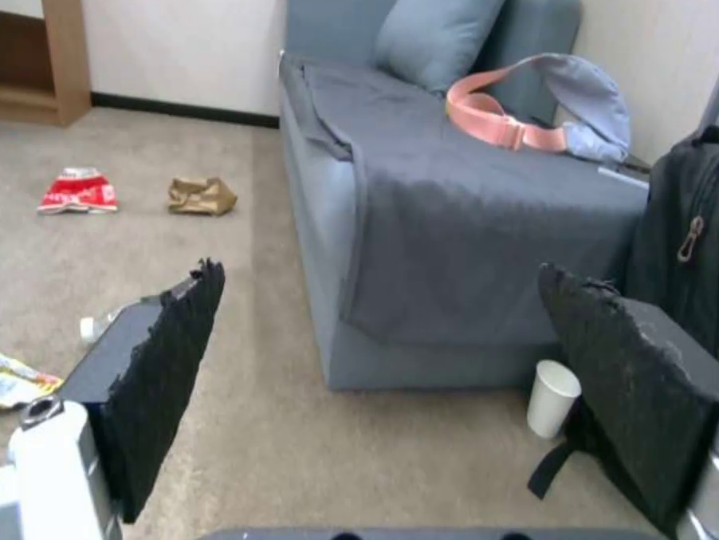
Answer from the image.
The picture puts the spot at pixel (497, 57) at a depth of 123.0 cm.
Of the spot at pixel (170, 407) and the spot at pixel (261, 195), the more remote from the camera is the spot at pixel (261, 195).
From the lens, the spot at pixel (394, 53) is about 143.7 cm away.
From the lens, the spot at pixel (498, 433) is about 68.6 cm away.
